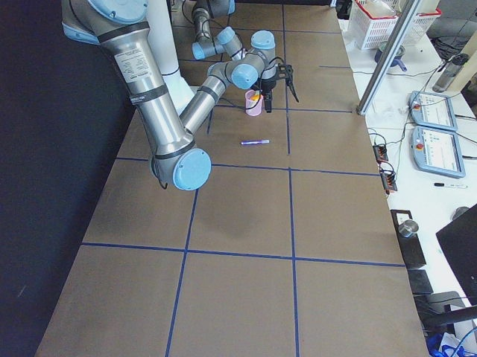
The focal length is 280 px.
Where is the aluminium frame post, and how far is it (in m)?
(381, 74), 1.232 m
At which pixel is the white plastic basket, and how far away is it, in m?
(372, 23), 1.805 m
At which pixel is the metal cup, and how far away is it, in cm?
(408, 227), 108.9 cm
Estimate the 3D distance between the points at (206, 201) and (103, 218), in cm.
41.1
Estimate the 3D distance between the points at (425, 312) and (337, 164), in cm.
64.1
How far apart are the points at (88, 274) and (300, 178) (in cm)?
90.8
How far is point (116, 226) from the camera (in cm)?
108.1
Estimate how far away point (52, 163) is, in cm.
96.7
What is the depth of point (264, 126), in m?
1.39
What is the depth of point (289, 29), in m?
1.95
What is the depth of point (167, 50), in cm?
118.7
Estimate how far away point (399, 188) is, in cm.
130.1
